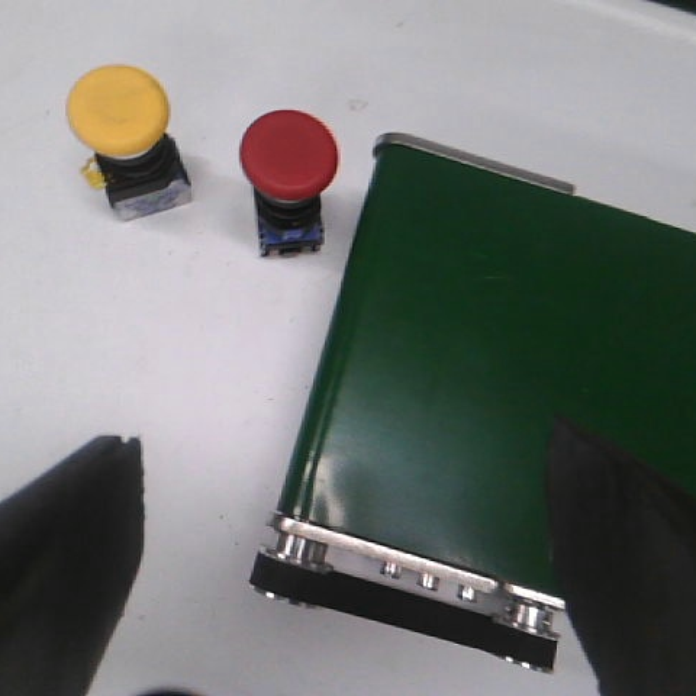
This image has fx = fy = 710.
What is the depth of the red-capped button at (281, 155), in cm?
27.4
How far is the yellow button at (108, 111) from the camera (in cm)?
26.7
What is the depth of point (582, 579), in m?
0.103
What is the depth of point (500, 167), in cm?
28.8
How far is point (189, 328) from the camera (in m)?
0.329
